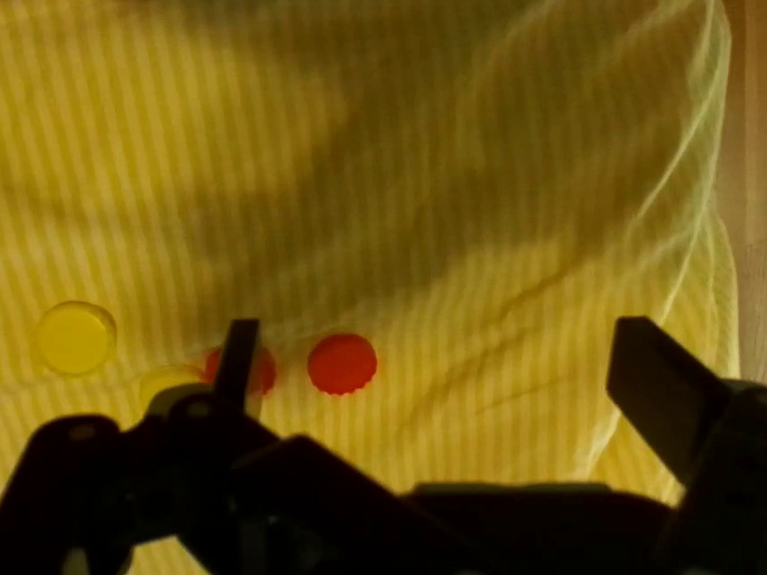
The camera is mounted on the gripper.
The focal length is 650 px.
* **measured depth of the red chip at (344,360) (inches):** 12
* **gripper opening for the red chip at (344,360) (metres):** 0.03
